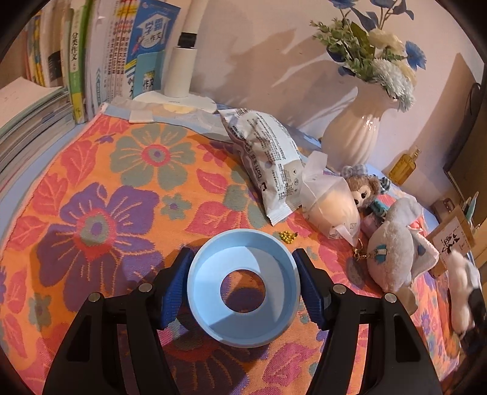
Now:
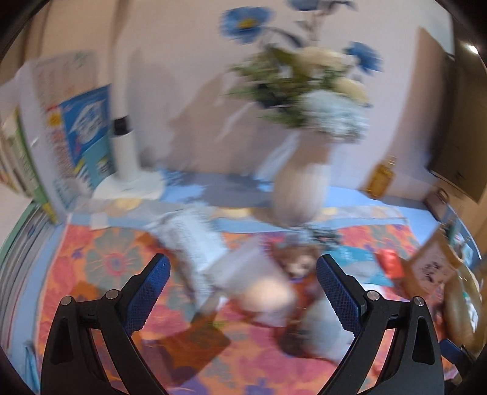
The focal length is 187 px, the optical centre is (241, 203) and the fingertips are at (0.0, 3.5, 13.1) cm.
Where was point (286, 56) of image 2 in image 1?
[358, 31]
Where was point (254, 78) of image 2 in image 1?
[331, 35]
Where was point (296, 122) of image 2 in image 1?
[365, 74]
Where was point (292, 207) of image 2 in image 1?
[348, 151]
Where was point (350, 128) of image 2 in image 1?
[404, 95]
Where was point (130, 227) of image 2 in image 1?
[181, 125]
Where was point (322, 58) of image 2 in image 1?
[391, 39]
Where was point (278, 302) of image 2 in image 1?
[353, 217]
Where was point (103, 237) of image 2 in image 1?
[144, 129]
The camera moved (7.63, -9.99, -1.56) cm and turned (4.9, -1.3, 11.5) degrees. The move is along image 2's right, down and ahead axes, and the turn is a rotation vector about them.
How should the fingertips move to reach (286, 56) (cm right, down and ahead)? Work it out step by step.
Same point in image 1: (358, 31)
Lens distortion: too large to triangulate
Depth ≈ 17.7 cm
Right of the camera ≈ 5.7 cm
Down from the camera ≈ -18.5 cm
Offset = (right, down, depth) - fingertips = (5.7, -18.5, 17.7) - (0.0, 3.5, 13.1) = (5.7, -22.0, 4.6) cm
Is that point where the fingertips would close? no
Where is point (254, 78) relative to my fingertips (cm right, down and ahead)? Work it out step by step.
Same point in image 1: (331, 35)
Lens distortion: too large to triangulate
Depth ≈ 20.1 cm
Right of the camera ≈ 1.7 cm
Down from the camera ≈ -16.1 cm
Offset = (right, down, depth) - fingertips = (1.7, -16.1, 20.1) - (0.0, 3.5, 13.1) = (1.7, -19.6, 7.0) cm
Is that point where the fingertips would close? no
